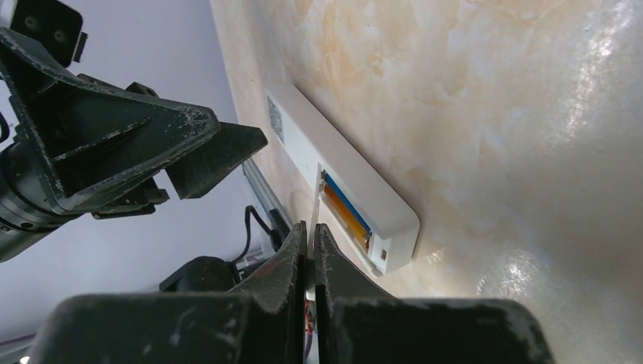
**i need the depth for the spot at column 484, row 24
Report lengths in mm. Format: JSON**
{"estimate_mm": 84}

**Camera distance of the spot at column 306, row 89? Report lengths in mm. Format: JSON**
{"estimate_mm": 213}

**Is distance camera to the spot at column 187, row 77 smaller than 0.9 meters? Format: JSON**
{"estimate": true}

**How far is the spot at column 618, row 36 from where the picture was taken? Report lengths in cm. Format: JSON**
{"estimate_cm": 6.1}

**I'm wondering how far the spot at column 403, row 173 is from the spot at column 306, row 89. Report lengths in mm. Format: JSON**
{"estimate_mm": 103}

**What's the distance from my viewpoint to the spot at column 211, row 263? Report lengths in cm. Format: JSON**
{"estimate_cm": 36.3}

